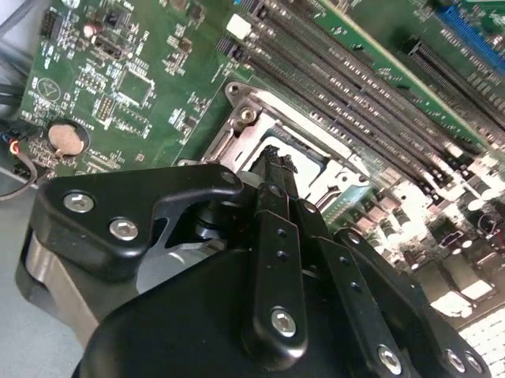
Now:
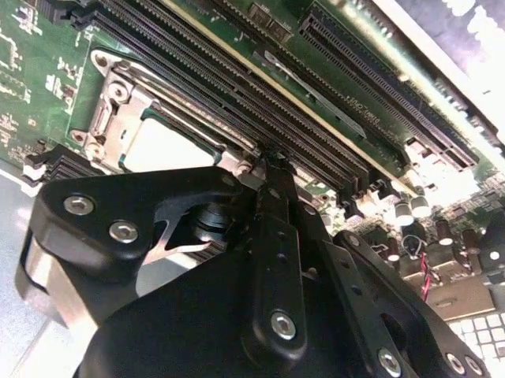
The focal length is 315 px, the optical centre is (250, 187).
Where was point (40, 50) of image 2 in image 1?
[176, 87]
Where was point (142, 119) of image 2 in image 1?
[262, 138]
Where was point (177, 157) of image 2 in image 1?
hidden
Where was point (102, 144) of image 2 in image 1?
hidden
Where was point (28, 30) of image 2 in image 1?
[171, 72]
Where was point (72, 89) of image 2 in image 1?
[194, 120]
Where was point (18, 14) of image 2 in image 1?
[168, 59]
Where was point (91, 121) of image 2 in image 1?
[208, 147]
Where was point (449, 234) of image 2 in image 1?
out of view
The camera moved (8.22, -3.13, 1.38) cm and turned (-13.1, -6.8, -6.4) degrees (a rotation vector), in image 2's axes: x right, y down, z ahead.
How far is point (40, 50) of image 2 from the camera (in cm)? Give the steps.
Match in image 1: (176, 87)
Lens distortion: small
With the camera's turn undone = (176, 87) rotated by (13.1, 6.8, 6.4) degrees = (226, -4)
Disparity in x = 226 - 40 = 186 px
Pixels from centre = 226 - 250 = -24 px
Depth = (focal length * move right - pixels from centre * move ahead) / disparity = (315 * 8.22 - (-24) * 1.38) / 186 = (2589.3 - (-33.12)) / 186 = 2622.42 / 186 = 14.1 cm
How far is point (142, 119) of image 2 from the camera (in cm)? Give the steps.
Match in image 1: (262, 138)
Lens distortion: small
With the camera's turn undone = (262, 138) rotated by (13.1, 6.8, 6.4) degrees = (312, 63)
Disparity in x = 312 - 142 = 170 px
Pixels from centre = 312 - 250 = 62 px
Depth = (focal length * move right - pixels from centre * move ahead) / disparity = (315 * 8.22 - 62 * 1.38) / 170 = (2589.3 - 85.56) / 170 = 2503.74 / 170 = 14.7 cm
